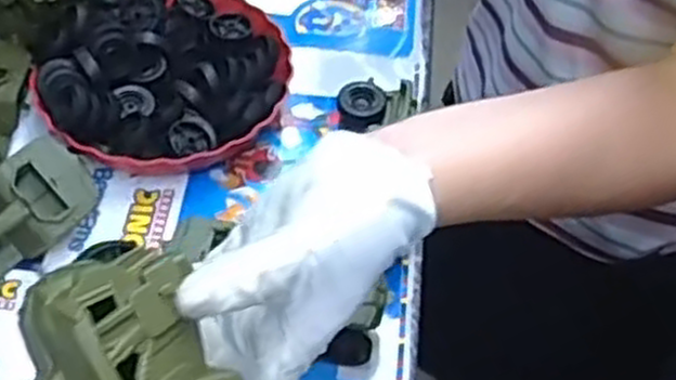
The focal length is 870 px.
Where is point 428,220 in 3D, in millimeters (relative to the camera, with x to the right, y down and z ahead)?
(38, 13, 373)

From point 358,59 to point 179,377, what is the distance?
0.643m

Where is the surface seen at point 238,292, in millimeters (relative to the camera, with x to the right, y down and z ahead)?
(-37, 38, 318)

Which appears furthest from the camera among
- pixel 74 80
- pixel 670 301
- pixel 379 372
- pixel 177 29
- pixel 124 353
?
pixel 670 301

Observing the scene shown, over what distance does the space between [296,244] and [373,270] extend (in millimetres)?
41

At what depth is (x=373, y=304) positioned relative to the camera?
66.8cm

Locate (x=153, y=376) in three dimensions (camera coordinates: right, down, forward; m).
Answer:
(-0.068, 0.069, 0.316)

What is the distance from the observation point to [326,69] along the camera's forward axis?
908 mm

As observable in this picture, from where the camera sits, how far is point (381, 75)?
35.78 inches

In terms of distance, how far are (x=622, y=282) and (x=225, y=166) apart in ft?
2.611

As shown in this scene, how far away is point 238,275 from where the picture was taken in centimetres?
31.9

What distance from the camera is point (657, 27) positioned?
57.4 cm

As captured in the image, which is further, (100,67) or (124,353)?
(100,67)

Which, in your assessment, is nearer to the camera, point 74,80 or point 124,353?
point 124,353

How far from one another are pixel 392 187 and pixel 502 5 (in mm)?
386

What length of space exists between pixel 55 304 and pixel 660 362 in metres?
1.257

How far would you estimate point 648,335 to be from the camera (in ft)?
4.532

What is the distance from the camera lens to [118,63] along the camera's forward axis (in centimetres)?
80.0

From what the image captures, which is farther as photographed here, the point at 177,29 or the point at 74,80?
the point at 177,29

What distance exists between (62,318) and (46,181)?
45.7 centimetres

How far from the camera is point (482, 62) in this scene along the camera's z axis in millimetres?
768

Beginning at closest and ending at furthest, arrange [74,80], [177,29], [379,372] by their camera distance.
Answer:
[379,372] → [74,80] → [177,29]

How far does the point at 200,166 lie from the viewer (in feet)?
2.681
